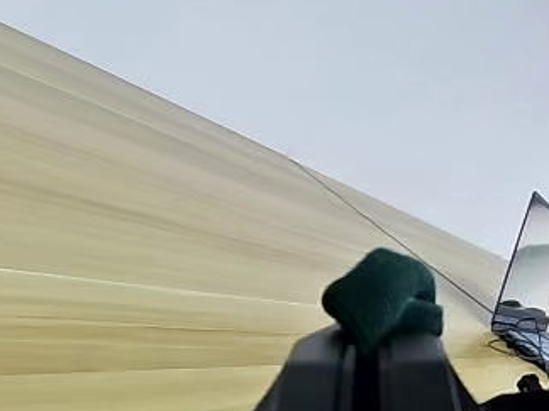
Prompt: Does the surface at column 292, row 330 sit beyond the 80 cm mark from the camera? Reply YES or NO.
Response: NO.

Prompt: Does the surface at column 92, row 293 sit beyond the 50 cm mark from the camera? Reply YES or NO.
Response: NO.

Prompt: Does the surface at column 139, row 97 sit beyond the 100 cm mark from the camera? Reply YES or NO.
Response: NO.

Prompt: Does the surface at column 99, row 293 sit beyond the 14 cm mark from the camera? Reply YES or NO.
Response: YES.

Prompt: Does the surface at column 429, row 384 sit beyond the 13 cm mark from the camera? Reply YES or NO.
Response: NO.

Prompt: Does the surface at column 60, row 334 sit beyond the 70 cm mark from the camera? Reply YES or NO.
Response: NO.

